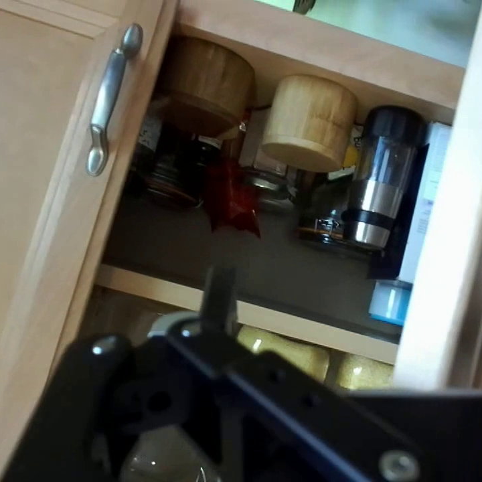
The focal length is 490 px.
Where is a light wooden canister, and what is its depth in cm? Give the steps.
Location: (312, 114)
Endpoints: (298, 167), (322, 78)
Size in the image = sqrt((322 - 298)**2 + (167 - 78)**2) = 92 px
Physical size ~ 9.5 cm
Distance from the camera = focal length * physical size / size in the image = 490 * 9.5 / 92 = 50.6 cm
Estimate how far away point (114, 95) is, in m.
0.38
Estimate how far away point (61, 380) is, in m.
0.10
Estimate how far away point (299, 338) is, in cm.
46.1
